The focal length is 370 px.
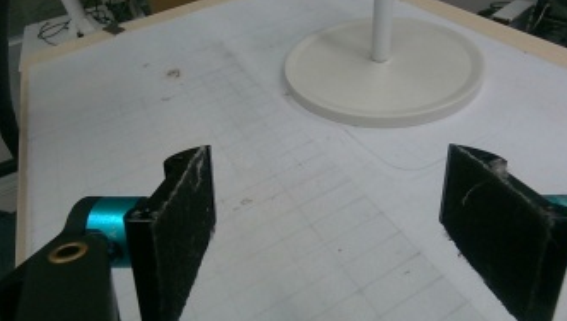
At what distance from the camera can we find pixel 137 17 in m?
2.170

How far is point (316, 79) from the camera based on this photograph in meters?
0.386

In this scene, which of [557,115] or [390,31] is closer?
[557,115]

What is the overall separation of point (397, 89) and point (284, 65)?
0.142 m

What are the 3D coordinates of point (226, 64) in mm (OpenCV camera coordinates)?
(-70, -119, 458)

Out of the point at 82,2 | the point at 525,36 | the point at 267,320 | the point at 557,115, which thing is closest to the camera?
the point at 267,320

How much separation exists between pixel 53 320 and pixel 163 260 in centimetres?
2.3

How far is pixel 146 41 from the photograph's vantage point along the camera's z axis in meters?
0.539

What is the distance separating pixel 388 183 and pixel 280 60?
0.227 m

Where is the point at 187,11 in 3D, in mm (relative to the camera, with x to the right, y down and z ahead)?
(-159, -247, 611)

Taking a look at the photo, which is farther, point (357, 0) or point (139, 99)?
point (357, 0)

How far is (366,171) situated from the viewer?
298 millimetres

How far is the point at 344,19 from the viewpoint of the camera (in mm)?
506

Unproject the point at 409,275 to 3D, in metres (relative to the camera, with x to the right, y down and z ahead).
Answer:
(0.078, 0.072, 0.230)

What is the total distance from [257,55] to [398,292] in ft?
1.100

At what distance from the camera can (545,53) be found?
1.268 ft

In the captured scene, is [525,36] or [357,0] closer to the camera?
[525,36]

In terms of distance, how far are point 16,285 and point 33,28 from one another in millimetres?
2859

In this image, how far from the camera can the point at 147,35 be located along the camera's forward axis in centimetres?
55.5

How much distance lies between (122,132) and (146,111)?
0.036m

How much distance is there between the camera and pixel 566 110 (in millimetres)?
318

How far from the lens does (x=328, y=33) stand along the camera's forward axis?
0.456m

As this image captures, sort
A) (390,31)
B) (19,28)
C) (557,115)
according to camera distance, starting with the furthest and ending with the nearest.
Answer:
(19,28) → (390,31) → (557,115)
